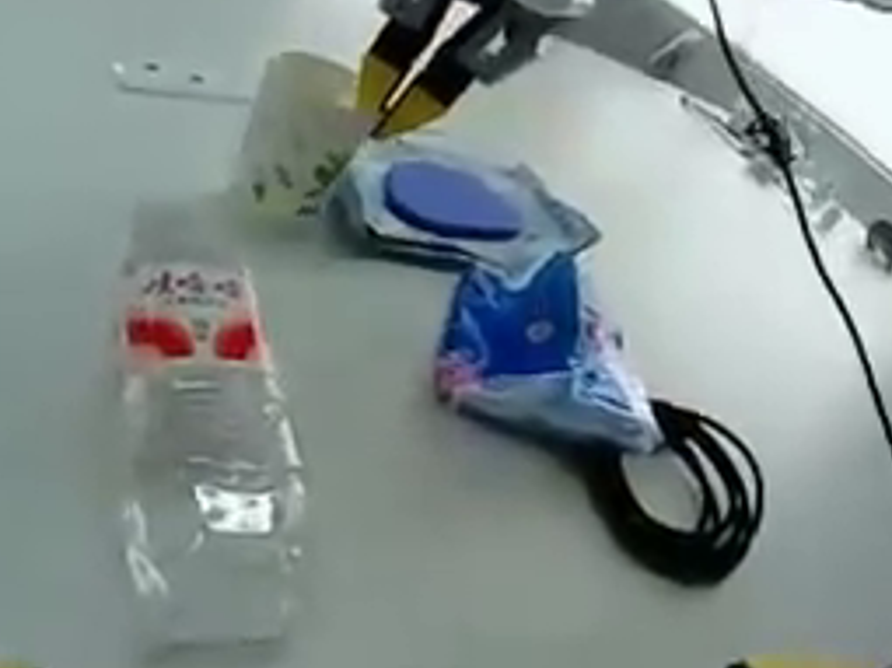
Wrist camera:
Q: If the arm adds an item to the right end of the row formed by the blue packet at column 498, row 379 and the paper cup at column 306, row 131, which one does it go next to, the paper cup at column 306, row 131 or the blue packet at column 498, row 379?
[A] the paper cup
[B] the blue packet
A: B
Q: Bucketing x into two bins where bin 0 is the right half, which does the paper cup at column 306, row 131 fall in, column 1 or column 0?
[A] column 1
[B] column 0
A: A
